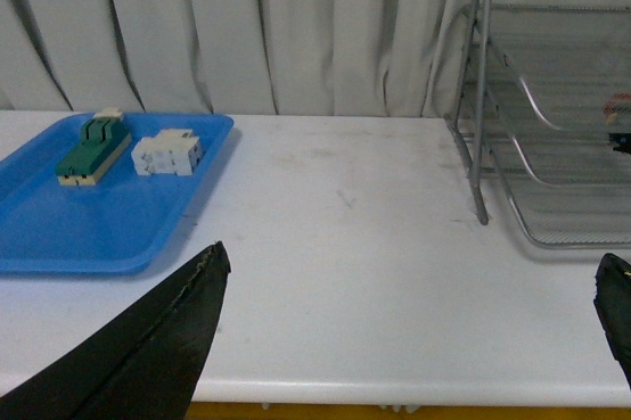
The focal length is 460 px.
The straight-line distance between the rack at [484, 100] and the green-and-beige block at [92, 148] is 50.8 centimetres.
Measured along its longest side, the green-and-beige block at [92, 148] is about 12.3 centimetres.
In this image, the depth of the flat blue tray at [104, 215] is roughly 52.3 centimetres.
